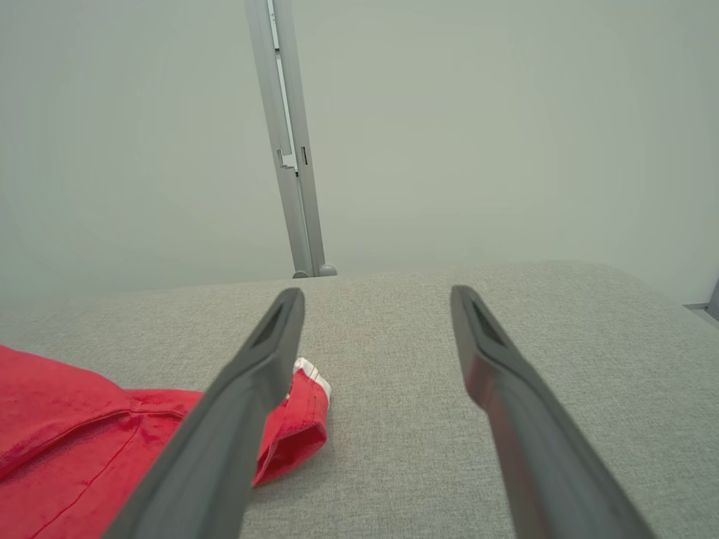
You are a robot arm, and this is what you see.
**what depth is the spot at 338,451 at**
10.1 in

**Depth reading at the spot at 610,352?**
12.8 in

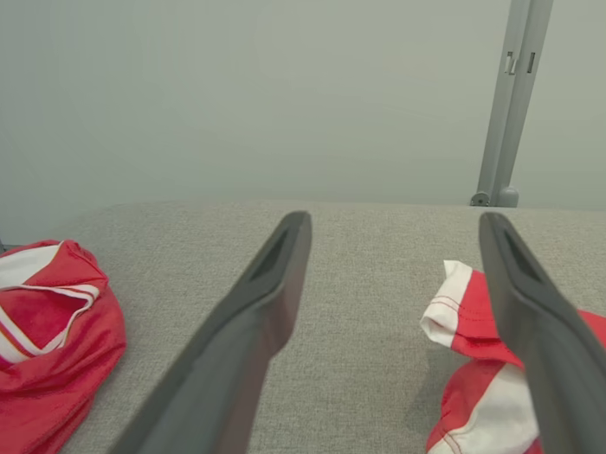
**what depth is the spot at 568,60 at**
24.6 in

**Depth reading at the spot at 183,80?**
28.6 in

